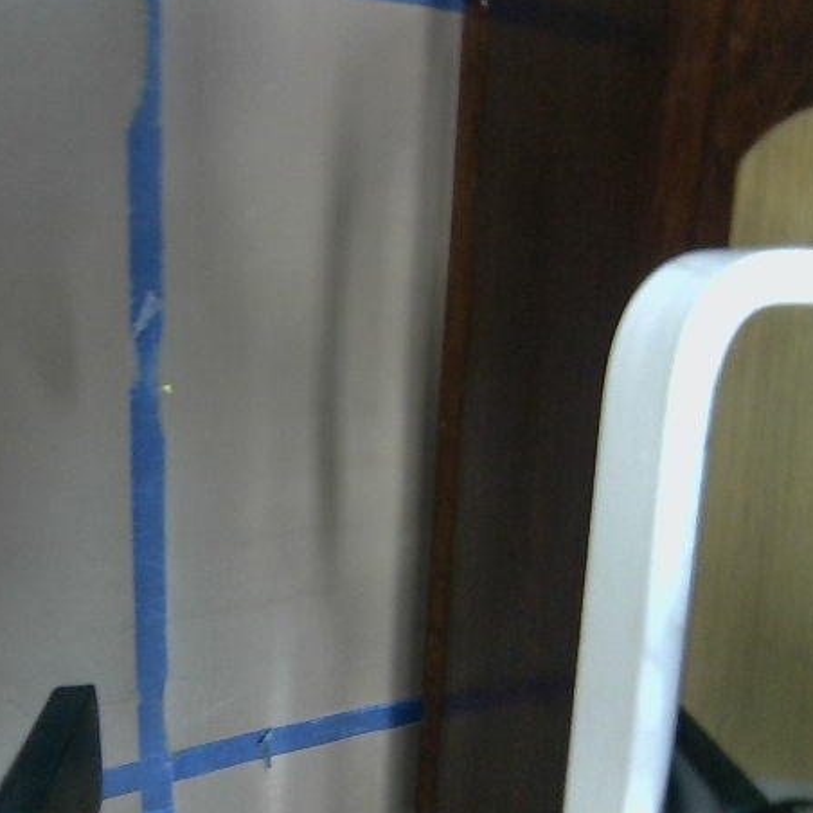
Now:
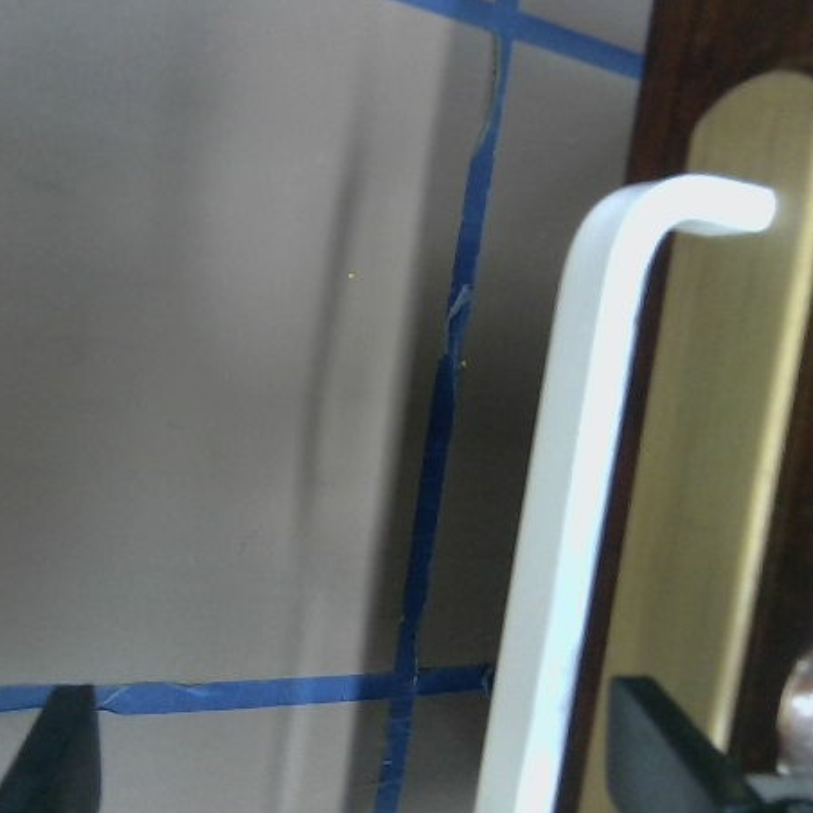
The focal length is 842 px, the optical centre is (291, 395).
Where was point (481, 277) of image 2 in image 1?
[172, 279]
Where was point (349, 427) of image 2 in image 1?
[17, 489]
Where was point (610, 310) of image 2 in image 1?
moved
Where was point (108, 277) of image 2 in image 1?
out of view
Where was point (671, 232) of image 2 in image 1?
moved
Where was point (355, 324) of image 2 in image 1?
out of view
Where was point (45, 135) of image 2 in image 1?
out of view
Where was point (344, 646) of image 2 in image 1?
hidden
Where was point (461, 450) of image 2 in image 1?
[183, 492]
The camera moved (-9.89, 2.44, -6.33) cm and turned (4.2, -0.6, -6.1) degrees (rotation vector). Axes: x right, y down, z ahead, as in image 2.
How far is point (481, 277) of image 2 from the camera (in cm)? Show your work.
In image 1: (172, 279)
Lens distortion: small
With the camera's turn undone = (172, 279) rotated by (-4.2, 0.6, 6.1) degrees = (191, 330)
Disparity in x = 191 − 481 = -290 px
Pixels from centre = 191 − 291 = -100 px
Depth = (focal length × move right − pixels from centre × move ahead) ÷ disparity = (842 × (-9.89) − (-100) × (-6.33)) ÷ (-290) = (-8327.38 − 633) ÷ (-290) = -8960.38 ÷ (-290) = 30.9 cm
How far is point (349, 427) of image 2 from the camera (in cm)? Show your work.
In image 1: (17, 489)
Lens distortion: small
With the camera's turn undone = (17, 489) rotated by (-4.2, 0.6, 6.1) degrees = (12, 522)
Disparity in x = 12 − 349 = -337 px
Pixels from centre = 12 − 291 = -279 px
Depth = (focal length × move right − pixels from centre × move ahead) ÷ disparity = (842 × (-9.89) − (-279) × (-6.33)) ÷ (-337) = (-8327.38 − 1766.07) ÷ (-337) = -10093.45 ÷ (-337) = 30.0 cm
